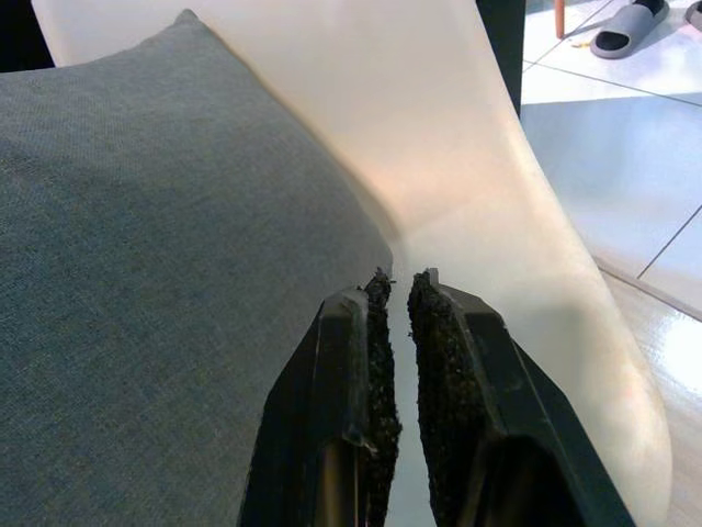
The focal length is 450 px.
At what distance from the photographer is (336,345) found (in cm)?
7.1

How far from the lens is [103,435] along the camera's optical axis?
0.568ft

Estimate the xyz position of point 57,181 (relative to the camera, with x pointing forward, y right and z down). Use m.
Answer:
(0.204, -0.136, -0.034)

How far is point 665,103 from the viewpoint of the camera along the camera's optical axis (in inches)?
39.05

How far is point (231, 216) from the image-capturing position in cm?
25.8

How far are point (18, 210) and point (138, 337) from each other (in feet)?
0.241

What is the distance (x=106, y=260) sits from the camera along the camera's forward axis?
0.662 feet

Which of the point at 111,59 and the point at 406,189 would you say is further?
the point at 406,189

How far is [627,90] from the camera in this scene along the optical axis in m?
1.052

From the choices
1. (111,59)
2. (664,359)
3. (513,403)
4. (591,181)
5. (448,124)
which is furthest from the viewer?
(591,181)

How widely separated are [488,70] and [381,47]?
0.093m

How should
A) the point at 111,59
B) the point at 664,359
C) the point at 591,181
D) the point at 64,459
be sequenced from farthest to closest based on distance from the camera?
the point at 591,181, the point at 664,359, the point at 111,59, the point at 64,459

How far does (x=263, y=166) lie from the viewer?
0.298 meters

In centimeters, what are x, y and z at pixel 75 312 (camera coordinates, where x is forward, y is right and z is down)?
(18.3, -11.5, 2.4)

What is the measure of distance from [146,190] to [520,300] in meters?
0.262

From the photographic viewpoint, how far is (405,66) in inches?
15.17

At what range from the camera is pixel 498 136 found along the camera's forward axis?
393mm

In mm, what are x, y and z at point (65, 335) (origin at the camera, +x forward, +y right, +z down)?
(177, -115, 32)

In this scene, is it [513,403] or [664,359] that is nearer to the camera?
[513,403]

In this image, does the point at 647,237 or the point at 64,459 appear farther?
the point at 647,237

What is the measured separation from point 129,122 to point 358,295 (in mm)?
228

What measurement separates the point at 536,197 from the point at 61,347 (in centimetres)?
34.4

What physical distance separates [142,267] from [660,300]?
80.9 centimetres
